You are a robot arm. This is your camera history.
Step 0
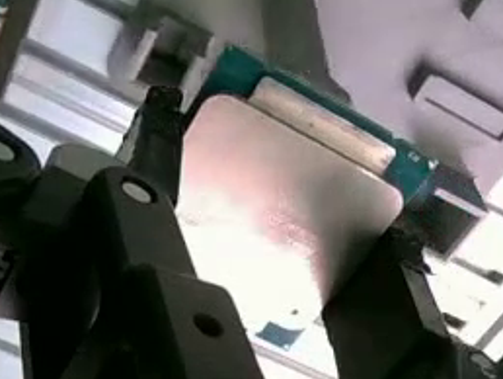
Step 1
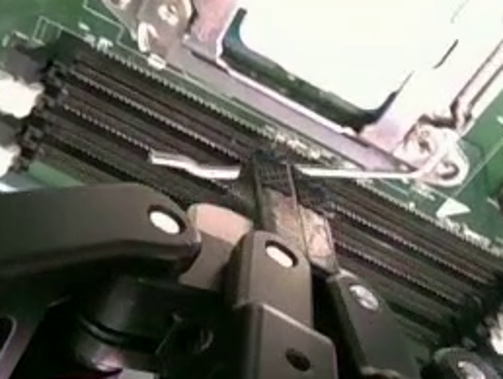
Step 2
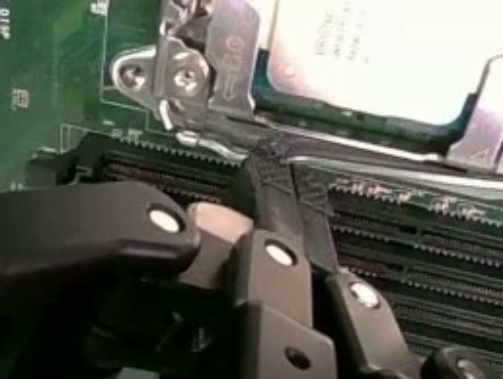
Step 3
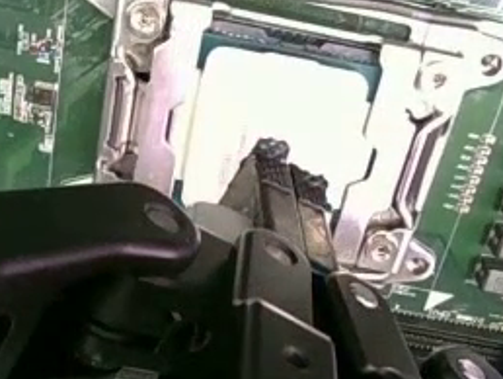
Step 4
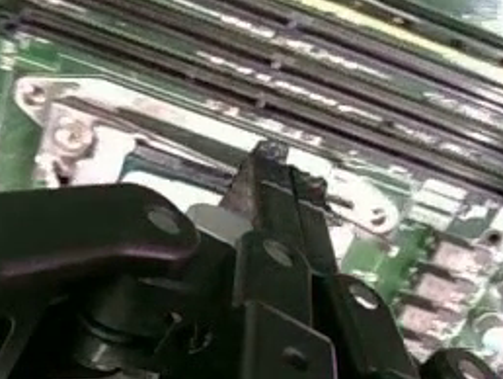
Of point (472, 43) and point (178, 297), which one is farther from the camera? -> point (472, 43)
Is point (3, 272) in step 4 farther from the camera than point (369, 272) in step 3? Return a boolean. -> false
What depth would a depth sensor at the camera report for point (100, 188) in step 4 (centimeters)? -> around 11.1 cm
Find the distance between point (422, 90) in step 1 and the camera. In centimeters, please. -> around 18.7 cm
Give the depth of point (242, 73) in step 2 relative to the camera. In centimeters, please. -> around 15.5 cm
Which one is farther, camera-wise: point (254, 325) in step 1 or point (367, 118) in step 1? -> point (367, 118) in step 1
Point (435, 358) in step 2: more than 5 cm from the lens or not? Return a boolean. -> true
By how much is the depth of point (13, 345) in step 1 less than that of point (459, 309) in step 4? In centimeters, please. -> 12.6 cm
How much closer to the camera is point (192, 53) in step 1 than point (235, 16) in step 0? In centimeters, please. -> 20.4 cm
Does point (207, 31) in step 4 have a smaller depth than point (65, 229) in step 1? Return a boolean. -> false
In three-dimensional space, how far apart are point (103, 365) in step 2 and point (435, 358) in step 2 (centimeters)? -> around 5.0 cm
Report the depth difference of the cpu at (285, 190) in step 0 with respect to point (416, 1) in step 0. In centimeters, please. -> around -24.1 cm
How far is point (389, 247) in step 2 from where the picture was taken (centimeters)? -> around 17.6 cm
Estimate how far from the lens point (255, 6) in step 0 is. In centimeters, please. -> around 39.3 cm
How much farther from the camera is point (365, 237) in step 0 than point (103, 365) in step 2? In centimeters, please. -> 5.0 cm
